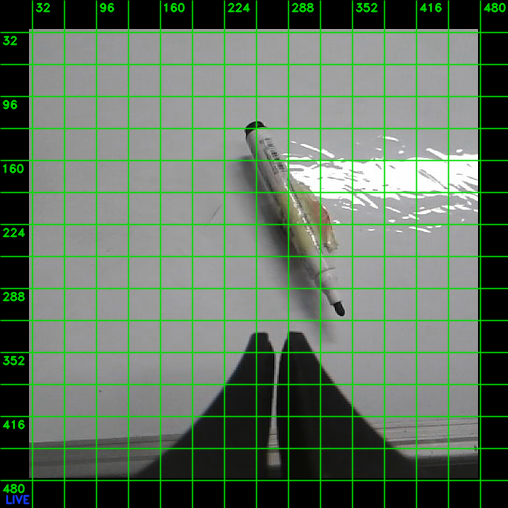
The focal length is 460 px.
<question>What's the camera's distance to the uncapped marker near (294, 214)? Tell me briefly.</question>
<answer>The camera is 26.3 centimeters from the uncapped marker near (294, 214).</answer>
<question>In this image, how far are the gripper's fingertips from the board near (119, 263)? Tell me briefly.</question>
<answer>Close to 18.3 centimeters.</answer>
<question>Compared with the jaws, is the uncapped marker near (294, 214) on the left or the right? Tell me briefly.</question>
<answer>Right, no doubt.</answer>
